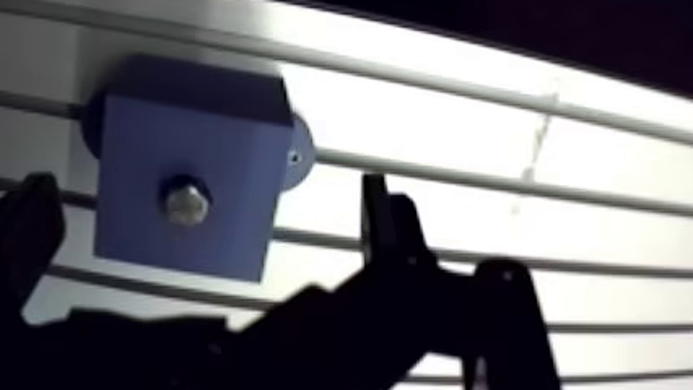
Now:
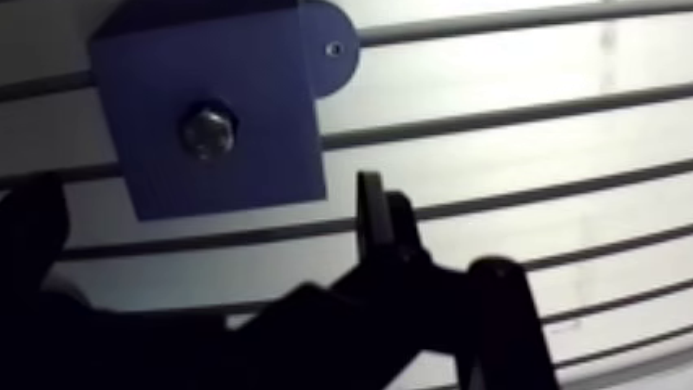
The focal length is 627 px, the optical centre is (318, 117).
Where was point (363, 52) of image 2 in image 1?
[316, 166]
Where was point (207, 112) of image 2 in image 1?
[190, 187]
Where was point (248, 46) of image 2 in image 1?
[242, 144]
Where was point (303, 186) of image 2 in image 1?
[245, 268]
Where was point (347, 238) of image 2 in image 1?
[245, 314]
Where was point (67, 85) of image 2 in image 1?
[46, 109]
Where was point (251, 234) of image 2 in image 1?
[162, 288]
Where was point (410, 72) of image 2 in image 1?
[345, 193]
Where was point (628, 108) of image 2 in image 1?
hidden
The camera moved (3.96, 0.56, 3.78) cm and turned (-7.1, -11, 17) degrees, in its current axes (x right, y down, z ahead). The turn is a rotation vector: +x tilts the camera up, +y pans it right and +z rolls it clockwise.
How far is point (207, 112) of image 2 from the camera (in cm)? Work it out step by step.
In image 1: (190, 187)
Lens distortion: small
Corrected for the turn = (190, 187) rotated by (7.1, 11, -17) degrees = (325, 125)
Shift in x = 325 - 207 = 118 px
Pixels from centre = 325 - 318 = 7 px
Depth = (focal length × move right - pixels from centre × move ahead) / shift = (627 × 3.96 - 7 × 3.78) / 118 = (2482.92 - 26.46) / 118 = 2456.46 / 118 = 20.8 cm
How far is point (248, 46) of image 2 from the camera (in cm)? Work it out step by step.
In image 1: (242, 144)
Lens distortion: small
Corrected for the turn = (242, 144) rotated by (7.1, 11, -17) degrees = (361, 70)
Shift in x = 361 - 248 = 113 px
Pixels from centre = 361 - 318 = 43 px
Depth = (focal length × move right - pixels from centre × move ahead) / shift = (627 × 3.96 - 43 × 3.78) / 113 = (2482.92 - 162.54) / 113 = 2320.38 / 113 = 20.5 cm
